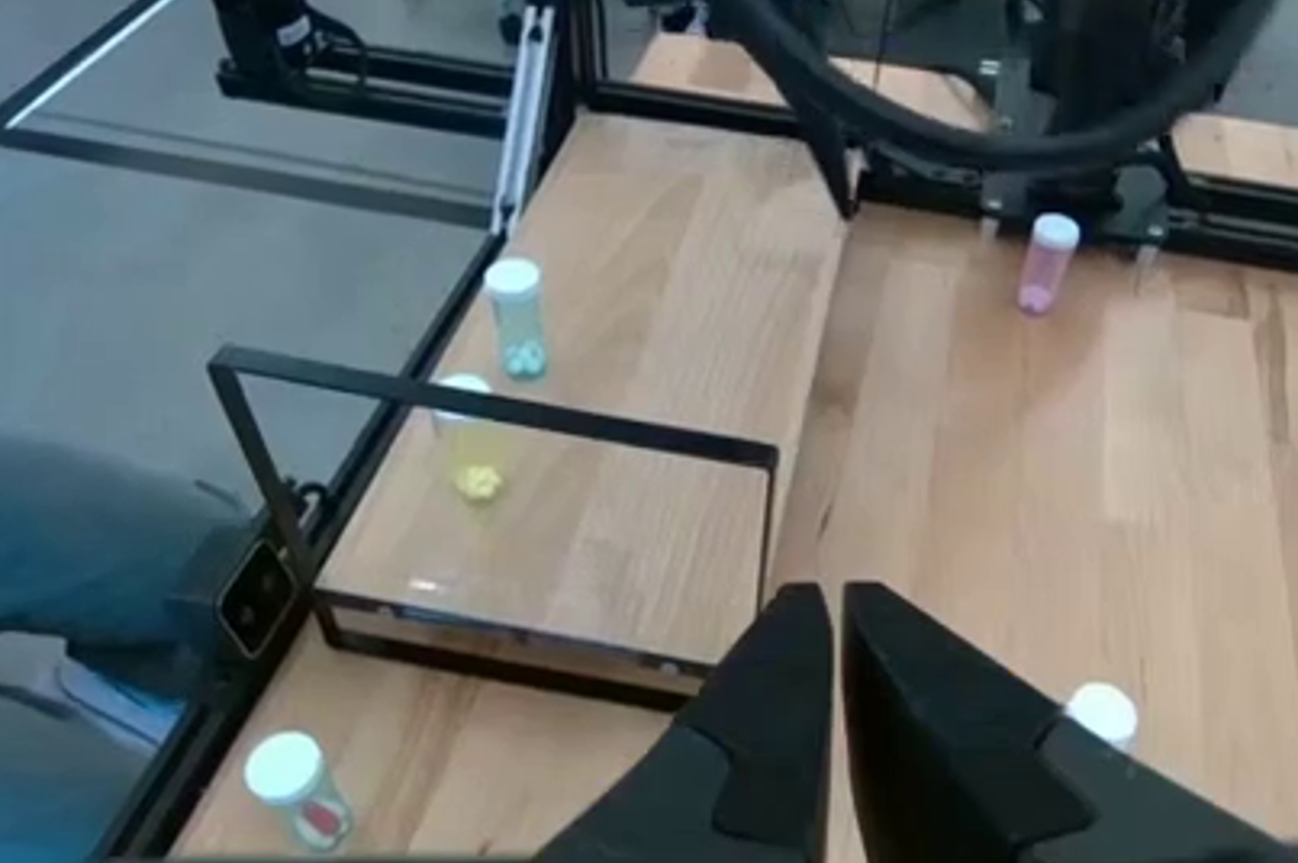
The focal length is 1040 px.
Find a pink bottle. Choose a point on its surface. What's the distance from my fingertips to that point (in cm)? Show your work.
Where the fingertips would meet: at (854, 629), depth ≈ 10.9 cm
Pink bottle: at (1054, 233), depth ≈ 63.0 cm
Forward = object depth − fingertip depth = 63.0 − 10.9 = 52.1 cm
Right of the fingertips ≈ 17.3 cm
Down from the fingertips ≈ -15.3 cm
Total distance = √(forward² + right² + down²) = √(52.1² + 17.3² + (-15.3)²) = 57.0 cm
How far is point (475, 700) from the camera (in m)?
0.480
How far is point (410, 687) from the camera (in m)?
0.483
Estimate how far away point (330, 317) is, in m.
1.988
